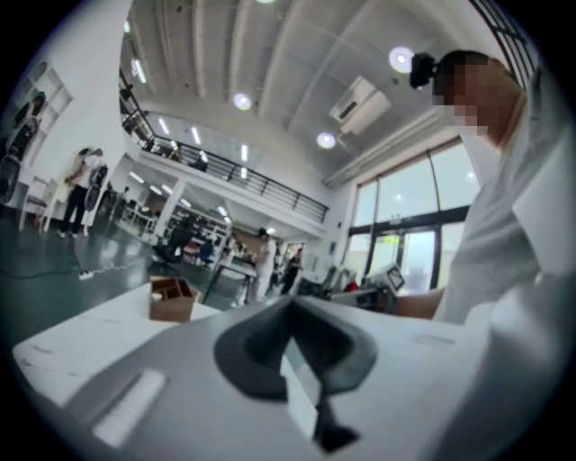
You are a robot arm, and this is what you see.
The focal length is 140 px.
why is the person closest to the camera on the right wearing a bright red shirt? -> the shirt isn't bright red, it's a light grey or white colour.
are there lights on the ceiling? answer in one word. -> yes
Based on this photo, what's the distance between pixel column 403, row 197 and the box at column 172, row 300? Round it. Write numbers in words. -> Four hundred four centimetres
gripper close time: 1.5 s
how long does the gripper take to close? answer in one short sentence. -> the gripper takes 1.5 s to close.
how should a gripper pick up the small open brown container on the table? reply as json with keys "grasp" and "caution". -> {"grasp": "pinch one of its upright side walls from above", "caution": "grip gently and keep it level so nothing inside spills"}
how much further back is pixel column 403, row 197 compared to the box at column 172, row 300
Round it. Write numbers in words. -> Two hundred twenty-eight centimetres
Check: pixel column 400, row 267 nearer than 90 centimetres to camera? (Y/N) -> N
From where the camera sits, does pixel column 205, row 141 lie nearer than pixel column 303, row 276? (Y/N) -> N
